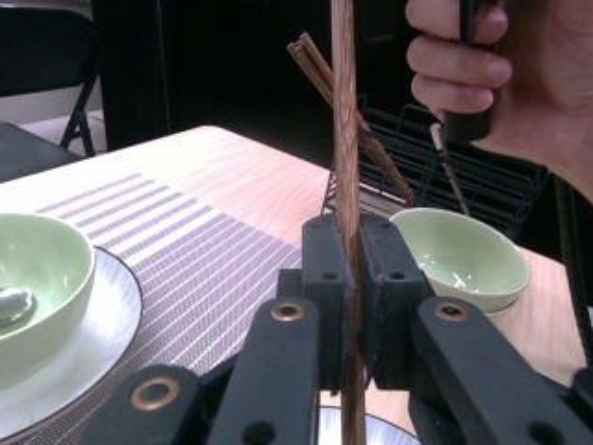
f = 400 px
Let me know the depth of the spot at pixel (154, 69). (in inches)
That's 57.3 inches.

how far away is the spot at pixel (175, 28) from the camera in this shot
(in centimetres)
Roughly 140.3 centimetres from the viewpoint.

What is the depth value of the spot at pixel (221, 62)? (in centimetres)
Approximately 137.6 centimetres.

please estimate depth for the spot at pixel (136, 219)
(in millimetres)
Maybe 429 millimetres.

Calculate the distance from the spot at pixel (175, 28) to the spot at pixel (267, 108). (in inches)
That's roughly 17.2 inches.

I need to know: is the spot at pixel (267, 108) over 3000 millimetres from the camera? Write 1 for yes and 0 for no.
0

